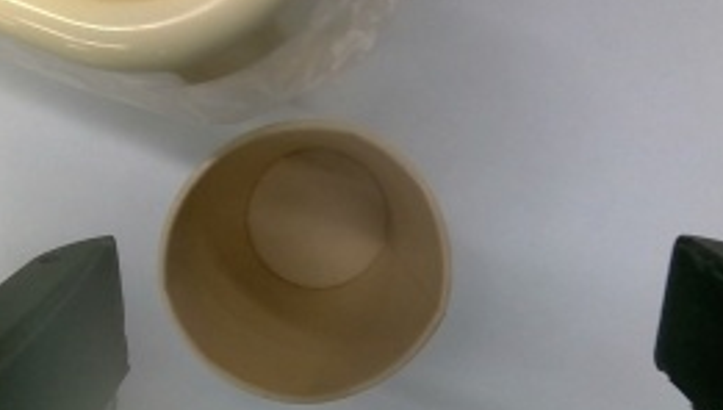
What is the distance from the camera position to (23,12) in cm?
8.1

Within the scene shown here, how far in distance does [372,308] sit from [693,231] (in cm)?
13.3

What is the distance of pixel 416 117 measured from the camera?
0.229 m

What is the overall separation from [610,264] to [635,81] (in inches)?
2.75

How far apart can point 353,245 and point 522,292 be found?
69mm

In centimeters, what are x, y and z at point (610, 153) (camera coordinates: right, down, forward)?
(9.4, -1.9, 23.3)

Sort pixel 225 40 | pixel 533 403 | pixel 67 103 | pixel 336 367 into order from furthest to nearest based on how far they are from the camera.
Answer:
pixel 533 403
pixel 67 103
pixel 336 367
pixel 225 40

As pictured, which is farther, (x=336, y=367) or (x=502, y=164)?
(x=502, y=164)

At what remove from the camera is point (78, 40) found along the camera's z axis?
8.1cm

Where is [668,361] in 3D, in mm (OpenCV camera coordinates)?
(49, 25, 96)

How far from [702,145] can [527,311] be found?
3.57 inches

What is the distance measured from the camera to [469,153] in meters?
0.231

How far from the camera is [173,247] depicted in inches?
6.18

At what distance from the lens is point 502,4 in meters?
0.225

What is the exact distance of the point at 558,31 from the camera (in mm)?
227

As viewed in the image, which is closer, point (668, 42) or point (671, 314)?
point (671, 314)

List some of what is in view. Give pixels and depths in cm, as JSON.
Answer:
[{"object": "cup", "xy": [311, 261], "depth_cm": 23.1}]

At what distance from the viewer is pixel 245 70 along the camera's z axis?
0.313 feet
